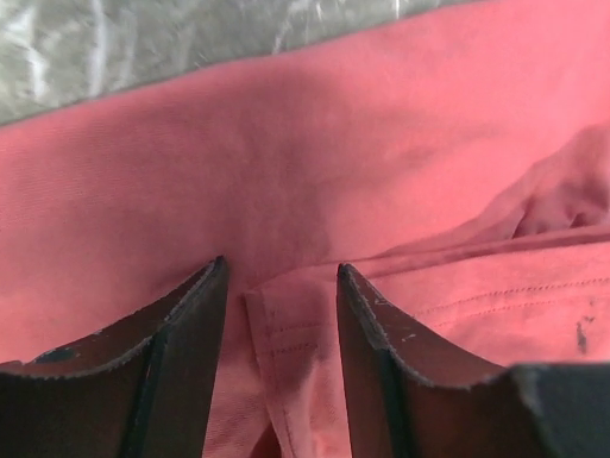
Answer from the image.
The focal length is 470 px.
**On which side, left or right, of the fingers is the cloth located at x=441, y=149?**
Right.

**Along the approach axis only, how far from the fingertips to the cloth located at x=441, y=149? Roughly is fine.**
~4 cm.

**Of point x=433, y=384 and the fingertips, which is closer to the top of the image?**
The fingertips.

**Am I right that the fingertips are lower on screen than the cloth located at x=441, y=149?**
Yes.

